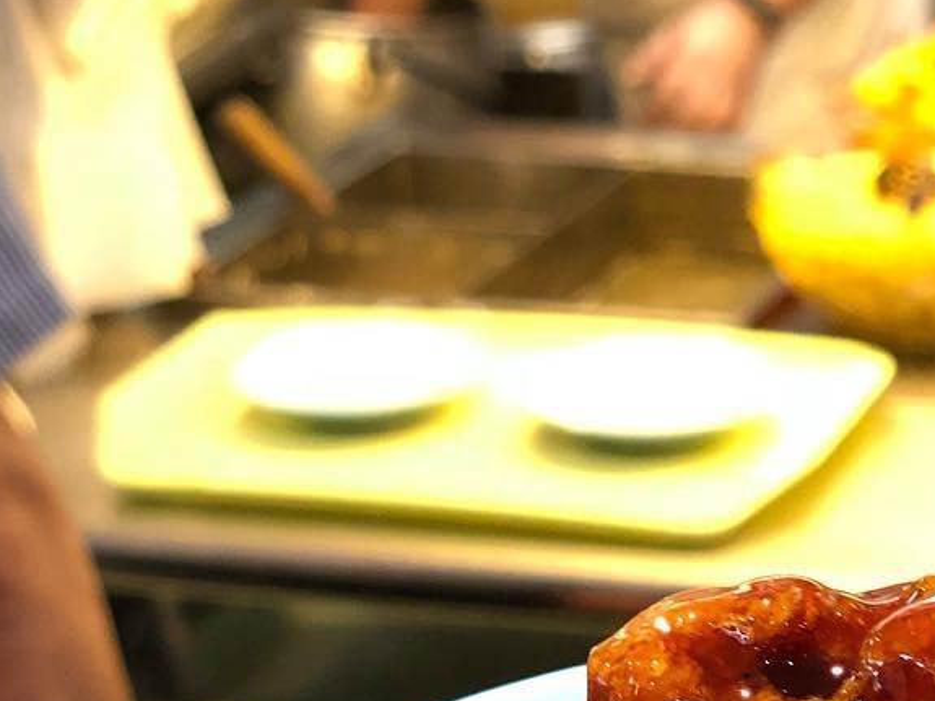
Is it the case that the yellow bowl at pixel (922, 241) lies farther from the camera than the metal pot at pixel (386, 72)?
No
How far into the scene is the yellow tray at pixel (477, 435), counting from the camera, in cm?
Roughly 175.0 centimetres
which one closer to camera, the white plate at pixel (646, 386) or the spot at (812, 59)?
The white plate at pixel (646, 386)
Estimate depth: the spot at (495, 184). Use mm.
Roughly 2065 millimetres
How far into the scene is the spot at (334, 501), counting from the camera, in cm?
Roughly 168.6 centimetres
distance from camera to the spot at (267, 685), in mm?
Roughly 2111 millimetres
